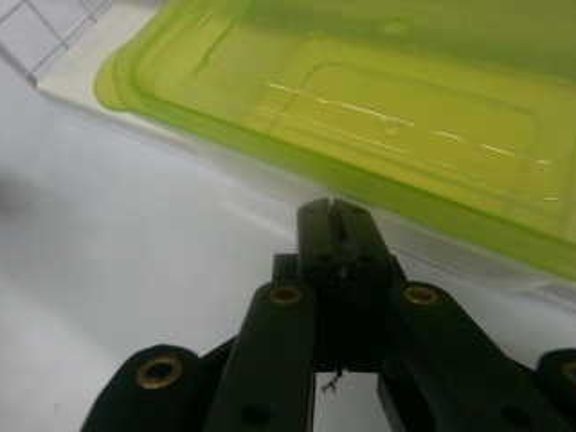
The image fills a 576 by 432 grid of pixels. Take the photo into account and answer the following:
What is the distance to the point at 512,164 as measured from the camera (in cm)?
13.4

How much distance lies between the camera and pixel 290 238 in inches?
6.00

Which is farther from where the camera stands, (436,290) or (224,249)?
(224,249)

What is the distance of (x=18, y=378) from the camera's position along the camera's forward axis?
0.486ft

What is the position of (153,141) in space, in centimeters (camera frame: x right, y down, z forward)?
(-6.6, -3.7, 19.4)

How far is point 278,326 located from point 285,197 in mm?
98

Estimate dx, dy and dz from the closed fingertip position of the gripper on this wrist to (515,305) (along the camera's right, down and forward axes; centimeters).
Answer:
(6.3, 2.2, 1.1)

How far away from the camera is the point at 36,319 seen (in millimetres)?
159

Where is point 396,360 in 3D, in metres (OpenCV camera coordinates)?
(0.020, 0.027, 0.071)

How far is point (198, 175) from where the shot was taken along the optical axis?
0.583ft

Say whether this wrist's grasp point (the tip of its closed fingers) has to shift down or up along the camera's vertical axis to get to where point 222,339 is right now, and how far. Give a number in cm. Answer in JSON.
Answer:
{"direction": "down", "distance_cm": 3.7}

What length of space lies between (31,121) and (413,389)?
0.246 m

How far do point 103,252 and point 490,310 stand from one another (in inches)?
5.96

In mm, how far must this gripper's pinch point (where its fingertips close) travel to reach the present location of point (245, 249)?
50

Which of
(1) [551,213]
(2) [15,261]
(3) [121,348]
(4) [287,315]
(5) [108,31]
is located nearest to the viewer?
(4) [287,315]

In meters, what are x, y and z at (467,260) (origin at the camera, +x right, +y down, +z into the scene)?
(0.055, 0.013, 0.119)

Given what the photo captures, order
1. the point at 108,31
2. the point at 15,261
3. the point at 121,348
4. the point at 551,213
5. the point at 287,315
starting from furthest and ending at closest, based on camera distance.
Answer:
the point at 108,31 → the point at 15,261 → the point at 121,348 → the point at 551,213 → the point at 287,315

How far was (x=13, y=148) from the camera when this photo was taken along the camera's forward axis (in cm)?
21.6

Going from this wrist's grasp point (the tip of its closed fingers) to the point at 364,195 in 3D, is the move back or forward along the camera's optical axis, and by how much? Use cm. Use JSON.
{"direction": "back", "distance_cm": 3.3}

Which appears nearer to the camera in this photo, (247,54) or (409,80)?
(409,80)

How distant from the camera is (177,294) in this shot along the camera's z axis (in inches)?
5.95

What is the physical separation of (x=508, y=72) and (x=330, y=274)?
0.126 metres

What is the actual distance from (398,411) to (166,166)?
151 millimetres

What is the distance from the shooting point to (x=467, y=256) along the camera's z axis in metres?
0.113

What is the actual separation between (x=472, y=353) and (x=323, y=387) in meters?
0.071

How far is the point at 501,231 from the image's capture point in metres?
0.069
